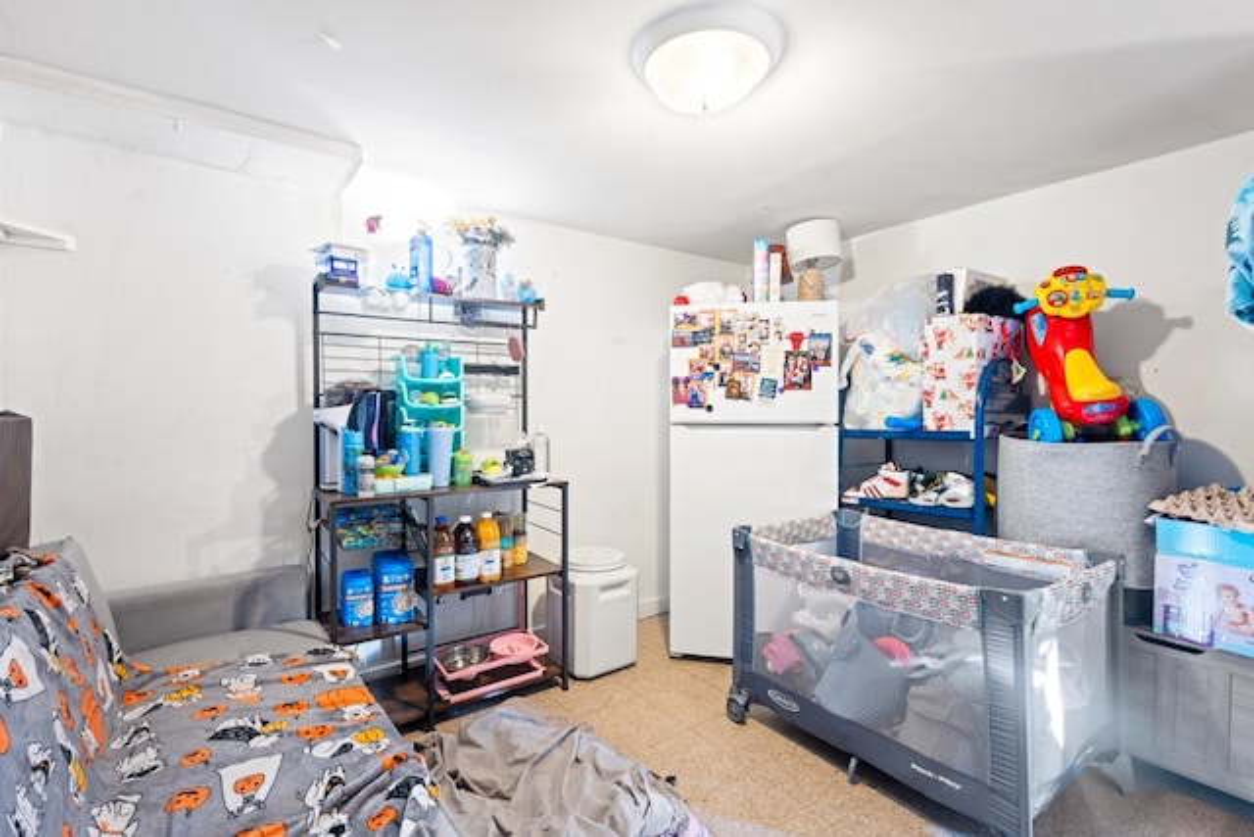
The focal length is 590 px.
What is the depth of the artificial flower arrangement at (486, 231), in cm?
247.5
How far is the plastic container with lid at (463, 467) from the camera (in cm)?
231.8
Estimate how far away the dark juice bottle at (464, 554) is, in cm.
236.1
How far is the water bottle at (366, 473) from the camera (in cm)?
205.3
